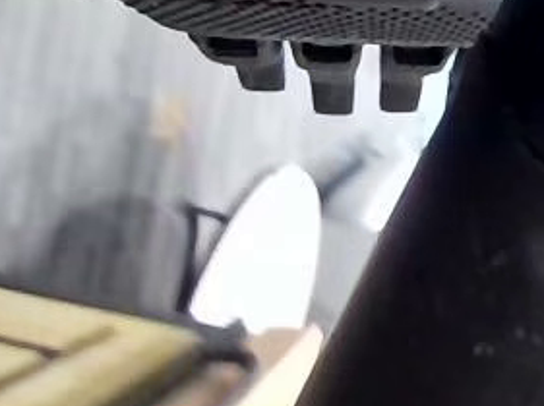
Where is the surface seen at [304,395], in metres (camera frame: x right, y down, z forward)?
(0.005, 0.026, 0.080)

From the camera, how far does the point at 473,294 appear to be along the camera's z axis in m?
0.06

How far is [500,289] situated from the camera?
2.26 inches

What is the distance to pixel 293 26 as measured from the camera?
0.308 ft

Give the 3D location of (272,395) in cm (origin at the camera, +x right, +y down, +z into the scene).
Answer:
(0.1, 17.1, 53.0)

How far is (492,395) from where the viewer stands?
5.8 cm

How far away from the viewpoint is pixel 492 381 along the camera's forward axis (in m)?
0.06

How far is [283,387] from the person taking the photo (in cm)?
55.5

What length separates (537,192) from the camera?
0.186 feet

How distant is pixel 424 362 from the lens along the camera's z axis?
6.2cm

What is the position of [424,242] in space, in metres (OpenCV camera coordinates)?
(0.017, 0.005, 0.064)

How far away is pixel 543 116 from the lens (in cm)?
5.6
